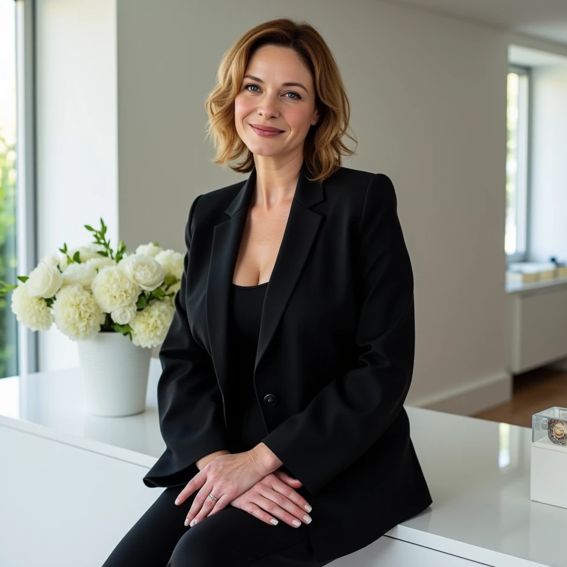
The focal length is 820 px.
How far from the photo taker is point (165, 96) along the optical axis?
344 centimetres

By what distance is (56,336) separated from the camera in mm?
3615

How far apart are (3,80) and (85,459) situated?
210cm

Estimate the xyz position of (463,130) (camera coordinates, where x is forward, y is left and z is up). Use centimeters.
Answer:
(523, -114, 97)

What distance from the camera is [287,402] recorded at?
1629 mm

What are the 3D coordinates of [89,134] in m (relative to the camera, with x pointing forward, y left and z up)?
(3.41, 0.80, 0.62)

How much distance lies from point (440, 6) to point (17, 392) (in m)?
3.42

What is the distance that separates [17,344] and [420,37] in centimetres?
287

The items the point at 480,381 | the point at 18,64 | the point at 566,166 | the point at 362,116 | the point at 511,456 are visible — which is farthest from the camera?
the point at 566,166

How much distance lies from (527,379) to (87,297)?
195 inches

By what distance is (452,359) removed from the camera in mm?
5241

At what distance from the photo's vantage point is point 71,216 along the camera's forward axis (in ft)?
11.6

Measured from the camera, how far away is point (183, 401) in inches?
69.9

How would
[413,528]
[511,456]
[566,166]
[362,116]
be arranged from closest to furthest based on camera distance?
1. [413,528]
2. [511,456]
3. [362,116]
4. [566,166]

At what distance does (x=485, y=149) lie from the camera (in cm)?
544

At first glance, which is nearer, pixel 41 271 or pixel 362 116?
pixel 41 271

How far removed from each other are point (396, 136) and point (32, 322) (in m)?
2.98

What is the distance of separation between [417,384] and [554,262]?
2.25 metres

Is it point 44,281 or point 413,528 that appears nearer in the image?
point 413,528

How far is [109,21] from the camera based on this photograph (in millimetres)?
3265

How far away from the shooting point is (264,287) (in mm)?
1651

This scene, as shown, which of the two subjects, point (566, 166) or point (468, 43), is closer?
point (468, 43)

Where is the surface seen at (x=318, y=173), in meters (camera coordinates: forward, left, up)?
(1.74, -0.07, 0.23)
